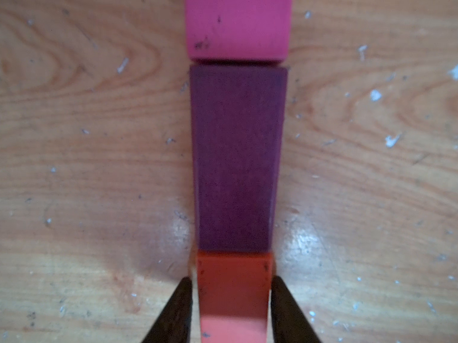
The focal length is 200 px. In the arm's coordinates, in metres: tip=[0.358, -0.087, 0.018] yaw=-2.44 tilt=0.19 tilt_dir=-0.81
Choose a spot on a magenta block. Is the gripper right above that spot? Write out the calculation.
Magenta block: pixel (237, 27)
Going straight down, the gripper lands at: (230, 287)
Error right in the picture ≈ 0.003 m
Error up in the picture ≈ 0.096 m
Picture right, in the arm's axes = (cos(yaw), sin(yaw)) = (cos(-2.44), sin(-2.44)) = (-0.764, -0.645)
Picture up, in the arm's axes = (-sin(yaw), cos(yaw)) = (0.645, -0.764)
Move = error right * picture right + error up * picture up = 0.003 * (-0.764, -0.645) + 0.096 * (0.645, -0.764) = (0.060, -0.075) m
New position = tip + move = (0.358, -0.087) + (0.060, -0.075) = (0.418, -0.162) m
Distance to move = sqrt(0.060^2 + (-0.075)^2) = 0.096 m
Lined up (within 0.02 m)? 0.096 >= 0.02, so no
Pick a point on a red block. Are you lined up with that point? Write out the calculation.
Red block: pixel (232, 298)
Going straight down, the gripper lands at: (230, 287)
Error right in the picture ≈ 0.001 m
Error up in the picture ≈ 0.009 m, after correcting for the viewing angle (in raw pixels, the point is below the landing spot)
Picture right, in the arm's axes = (cos(yaw), sin(yaw)) = (cos(-2.44), sin(-2.44)) = (-0.764, -0.645)
Picture up, in the arm's axes = (-sin(yaw), cos(yaw)) = (0.645, -0.764)
Move = error right * picture right + error up * picture up = 0.001 * (-0.764, -0.645) + 0.009 * (0.645, -0.764) = (0.005, -0.008) m
New position = tip + move = (0.358, -0.087) + (0.005, -0.008) = (0.363, -0.095) m
Distance to move = sqrt(0.005^2 + (-0.008)^2) = 0.009 m
Lined up (within 0.02 m)? 0.009 < 0.02, so yes
